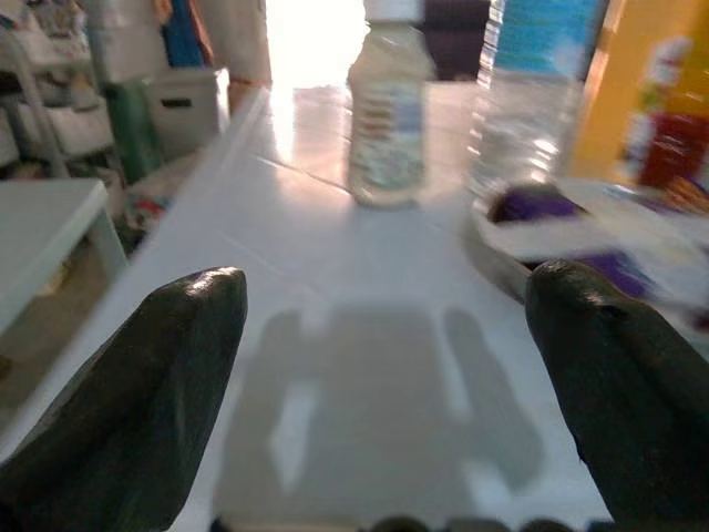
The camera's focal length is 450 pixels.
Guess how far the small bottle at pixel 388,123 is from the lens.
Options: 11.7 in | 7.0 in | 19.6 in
11.7 in

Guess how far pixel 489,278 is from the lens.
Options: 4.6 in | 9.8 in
9.8 in

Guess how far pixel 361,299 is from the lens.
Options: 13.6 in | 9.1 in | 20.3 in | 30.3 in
9.1 in

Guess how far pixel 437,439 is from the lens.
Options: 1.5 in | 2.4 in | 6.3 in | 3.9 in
6.3 in

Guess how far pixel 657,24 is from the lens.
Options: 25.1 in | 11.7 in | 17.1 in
11.7 in

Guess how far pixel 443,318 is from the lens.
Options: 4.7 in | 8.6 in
8.6 in

